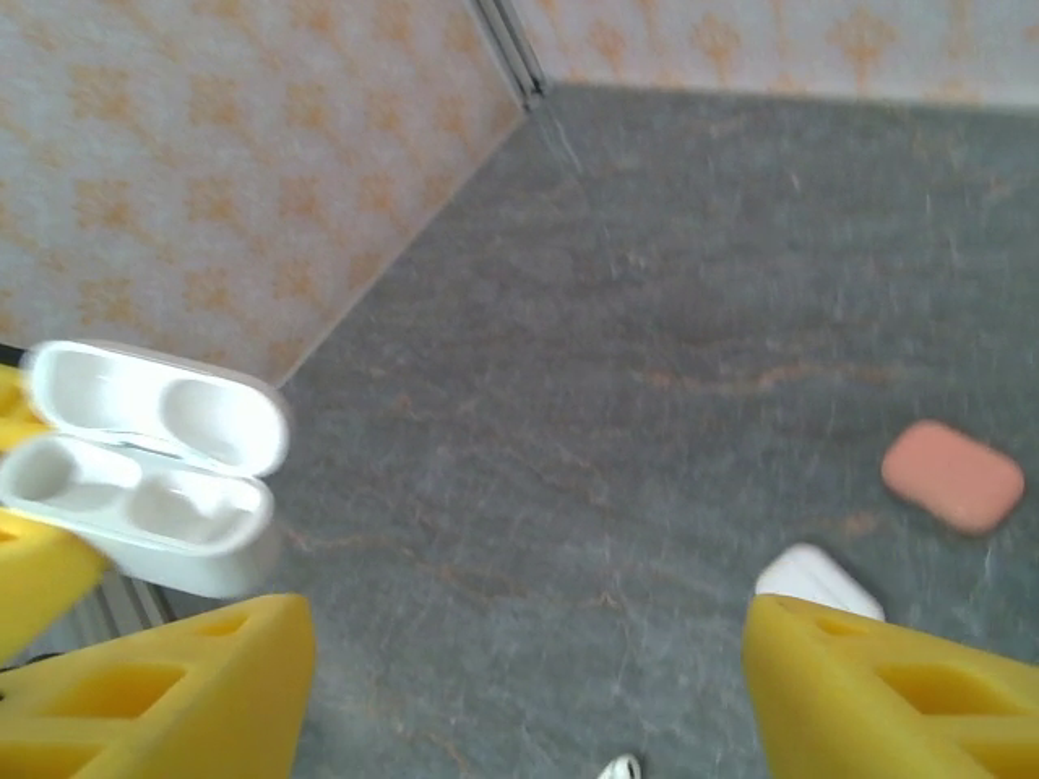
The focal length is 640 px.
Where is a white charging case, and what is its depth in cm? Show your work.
Location: (164, 442)
Edges: (36, 438), (272, 497)
Size in pixels = √((272 − 36)² + (497 − 438)²) = 243 px
Physical size ≈ 5.3 cm
Depth = focal length × physical size ÷ size in pixels = 640 × 5.3 ÷ 243 = 14.0 cm
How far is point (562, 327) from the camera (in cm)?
54.2
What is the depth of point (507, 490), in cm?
47.3
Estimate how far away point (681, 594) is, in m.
0.38
